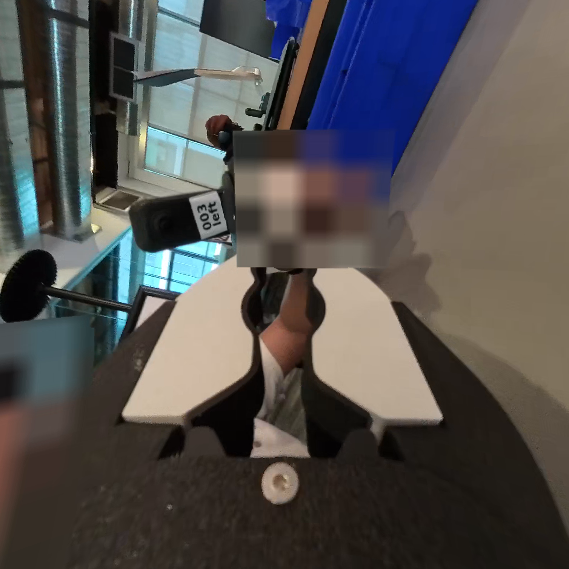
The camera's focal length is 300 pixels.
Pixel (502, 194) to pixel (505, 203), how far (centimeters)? Roughly 0.8 centimeters in a straight line.
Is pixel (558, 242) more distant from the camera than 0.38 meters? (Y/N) N
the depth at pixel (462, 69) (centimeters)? About 29.4 centimeters.
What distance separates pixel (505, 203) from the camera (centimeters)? It's about 20.9 centimeters away.
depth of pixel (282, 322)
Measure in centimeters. 54.1 centimeters from the camera.
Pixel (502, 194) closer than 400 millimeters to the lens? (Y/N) Y
